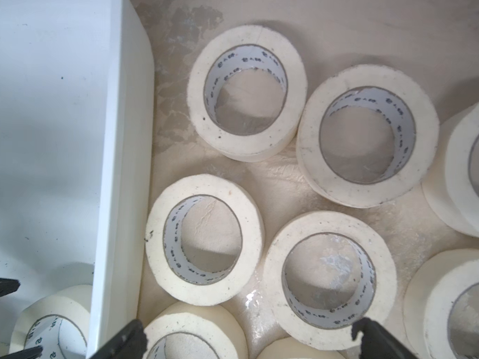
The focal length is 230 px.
Left or right: which way must the jaws travel to line up with the removed roll @ <202, 288>? -> left
Give the lateral move that would center the gripper on the masking tape roll @ <250, 46>. -> left by 0.4 cm
If the hand keeps moving straight where it points, how far until the fingertips are level with the masking tape roll @ <250, 46>? -> approx. 19.9 cm
Using the camera on my hand, how far up or down is the masking tape roll @ <250, 46> from where I point? -> up by 11.2 cm
